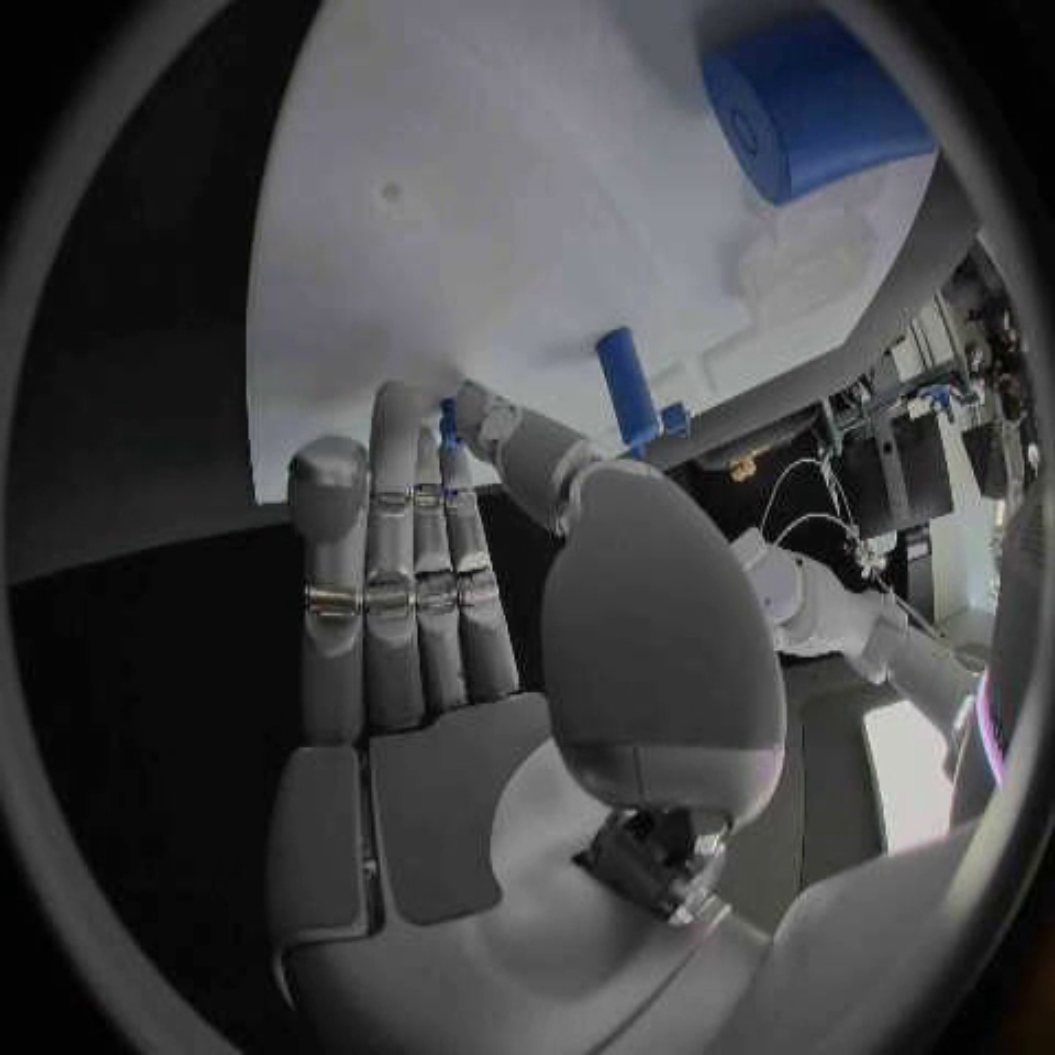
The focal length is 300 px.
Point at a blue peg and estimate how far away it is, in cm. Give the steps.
Position in the image: (625, 385)
Edge pixels: (611, 333), (645, 444)
Size in the image = sqrt((645 - 611)**2 + (444 - 333)**2) = 116 px
True size ~ 4.1 cm
Distance from the camera = focal length * true size / size in the image = 300 * 4.1 / 116 = 10.6 cm
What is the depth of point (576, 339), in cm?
12.8
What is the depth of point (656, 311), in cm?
11.9
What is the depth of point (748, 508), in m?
2.310
